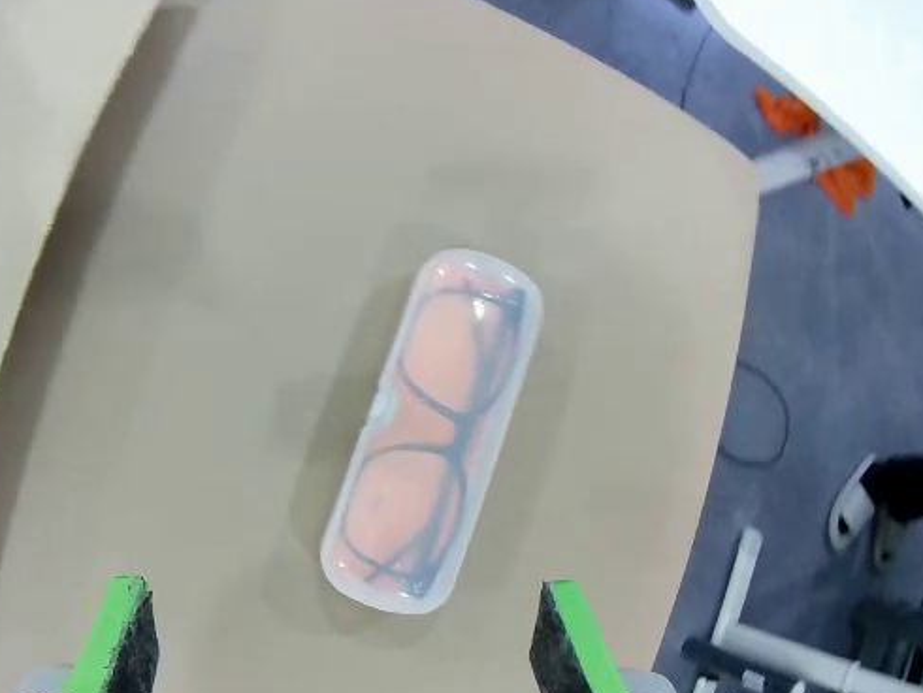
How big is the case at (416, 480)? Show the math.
Real span ≈ 17.5 cm
Opposite edges: (374, 606), (491, 256)
Span in the image = √((491 − 374)² + (606 − 256)²) = 369 px
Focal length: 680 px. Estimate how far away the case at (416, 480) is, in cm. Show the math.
Distance from the camera = focal length × real span ÷ span in the image = 680 × 17.5 ÷ 369 = 32.2 cm
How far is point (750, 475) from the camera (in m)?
1.409
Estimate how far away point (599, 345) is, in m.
0.340
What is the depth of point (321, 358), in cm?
30.6
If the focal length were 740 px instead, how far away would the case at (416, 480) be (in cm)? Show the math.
Distance from the camera = focal length × real span ÷ span in the image = 740 × 17.5 ÷ 369 = 35.1 cm
